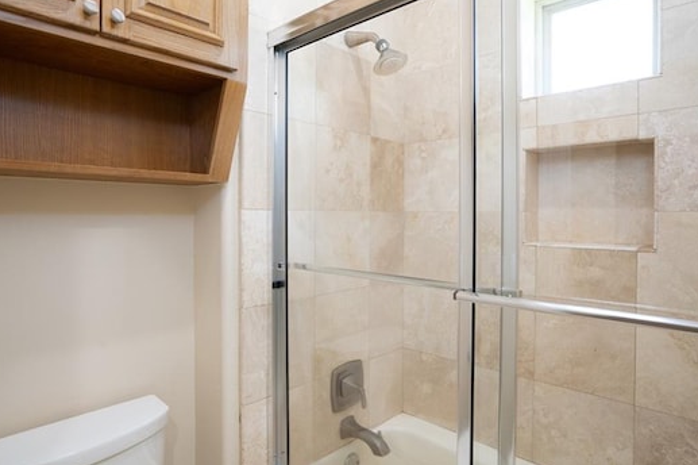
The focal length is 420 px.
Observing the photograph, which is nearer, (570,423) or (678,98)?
(678,98)

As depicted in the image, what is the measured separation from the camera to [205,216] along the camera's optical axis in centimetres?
117

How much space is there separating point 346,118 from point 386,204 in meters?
0.30

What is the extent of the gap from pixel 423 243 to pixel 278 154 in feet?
1.65

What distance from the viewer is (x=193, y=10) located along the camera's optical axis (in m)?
0.91

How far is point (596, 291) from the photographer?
107 cm

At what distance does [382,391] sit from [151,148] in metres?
1.03

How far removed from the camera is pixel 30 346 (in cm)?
94

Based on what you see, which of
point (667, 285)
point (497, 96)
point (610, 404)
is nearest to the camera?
point (497, 96)

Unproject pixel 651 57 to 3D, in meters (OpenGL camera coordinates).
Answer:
(0.81, 0.47, -1.12)

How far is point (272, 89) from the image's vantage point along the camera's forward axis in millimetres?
1225

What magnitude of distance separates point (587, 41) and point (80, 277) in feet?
4.93

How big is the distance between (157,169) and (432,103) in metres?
0.76

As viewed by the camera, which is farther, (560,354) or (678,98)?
(560,354)

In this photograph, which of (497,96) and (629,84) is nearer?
(497,96)

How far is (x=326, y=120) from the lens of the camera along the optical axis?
4.16ft

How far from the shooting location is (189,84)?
104 cm

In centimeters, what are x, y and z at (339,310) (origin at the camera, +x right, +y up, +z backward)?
(-3, -24, -131)

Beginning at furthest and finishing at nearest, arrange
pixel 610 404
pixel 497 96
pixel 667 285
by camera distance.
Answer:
pixel 610 404
pixel 667 285
pixel 497 96

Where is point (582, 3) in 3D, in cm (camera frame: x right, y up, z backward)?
(67, 66, -119)

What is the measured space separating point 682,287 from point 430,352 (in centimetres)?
68

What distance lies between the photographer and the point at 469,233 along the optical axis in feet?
2.95

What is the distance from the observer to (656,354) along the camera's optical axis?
1179mm
